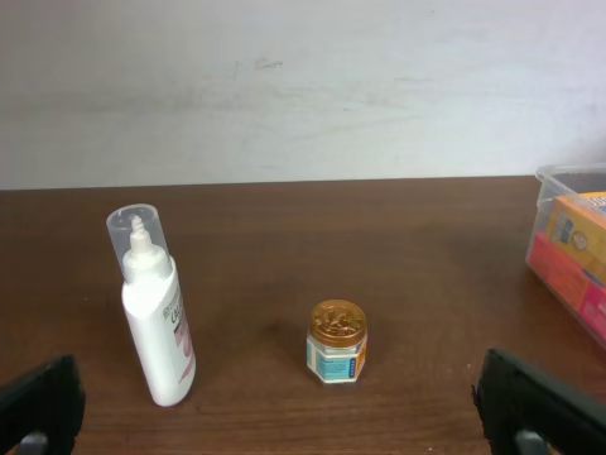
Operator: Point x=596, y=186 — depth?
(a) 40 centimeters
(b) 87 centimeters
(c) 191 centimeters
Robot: a
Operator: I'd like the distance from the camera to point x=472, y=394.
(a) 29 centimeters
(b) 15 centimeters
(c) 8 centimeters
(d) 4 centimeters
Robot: a
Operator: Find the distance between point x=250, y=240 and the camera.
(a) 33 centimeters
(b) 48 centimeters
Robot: b
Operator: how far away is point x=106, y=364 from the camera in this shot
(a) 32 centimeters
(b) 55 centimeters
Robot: a
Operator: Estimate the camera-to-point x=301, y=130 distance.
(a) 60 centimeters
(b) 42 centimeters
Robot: a
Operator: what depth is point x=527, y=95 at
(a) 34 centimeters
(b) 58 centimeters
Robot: b
